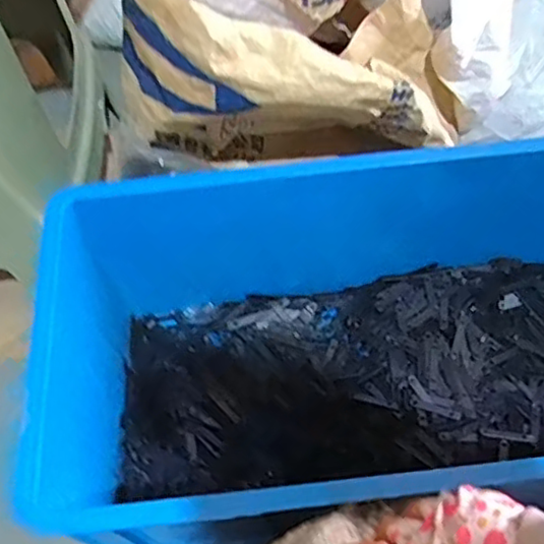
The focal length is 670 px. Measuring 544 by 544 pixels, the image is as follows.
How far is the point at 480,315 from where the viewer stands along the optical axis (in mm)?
693

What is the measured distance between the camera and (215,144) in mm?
780

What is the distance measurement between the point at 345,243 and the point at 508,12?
1.000 feet

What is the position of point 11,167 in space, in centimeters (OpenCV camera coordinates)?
(-23.5, -9.3, 65.2)

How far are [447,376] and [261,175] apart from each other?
267 mm

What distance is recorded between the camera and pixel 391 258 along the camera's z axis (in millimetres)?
742

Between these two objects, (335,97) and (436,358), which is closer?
(335,97)

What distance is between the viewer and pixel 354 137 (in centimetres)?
76.5

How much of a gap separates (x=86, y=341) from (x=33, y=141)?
7.77 inches

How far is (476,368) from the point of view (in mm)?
665

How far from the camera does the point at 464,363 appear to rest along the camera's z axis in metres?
0.668

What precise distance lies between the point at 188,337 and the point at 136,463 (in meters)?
0.160

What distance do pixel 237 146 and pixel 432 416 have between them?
378 millimetres

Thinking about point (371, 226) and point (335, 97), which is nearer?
point (335, 97)

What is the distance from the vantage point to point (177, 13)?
57.3cm

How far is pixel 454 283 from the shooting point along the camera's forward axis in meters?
0.709

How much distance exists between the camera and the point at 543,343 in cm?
68.3

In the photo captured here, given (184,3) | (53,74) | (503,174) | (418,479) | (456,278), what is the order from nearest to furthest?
(418,479) < (184,3) < (503,174) < (456,278) < (53,74)

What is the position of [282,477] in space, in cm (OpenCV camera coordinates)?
(1.0, 18.8, 60.3)

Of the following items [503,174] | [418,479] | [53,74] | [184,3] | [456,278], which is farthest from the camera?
[53,74]

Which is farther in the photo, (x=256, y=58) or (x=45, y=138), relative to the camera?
(x=45, y=138)

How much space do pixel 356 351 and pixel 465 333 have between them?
0.115m

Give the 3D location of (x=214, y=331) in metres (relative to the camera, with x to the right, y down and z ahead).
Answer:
(-0.061, 0.067, 0.741)
